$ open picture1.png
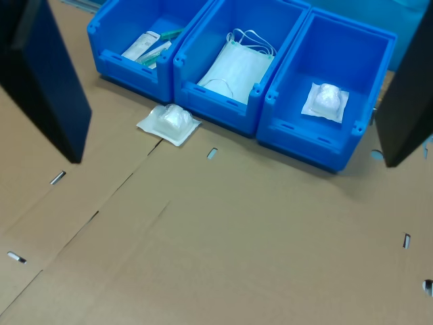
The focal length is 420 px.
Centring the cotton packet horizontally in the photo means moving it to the left.
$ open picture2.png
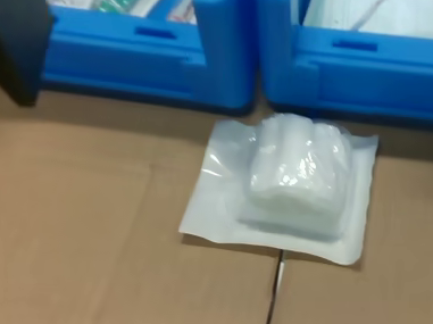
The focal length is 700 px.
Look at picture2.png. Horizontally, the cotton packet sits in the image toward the right.
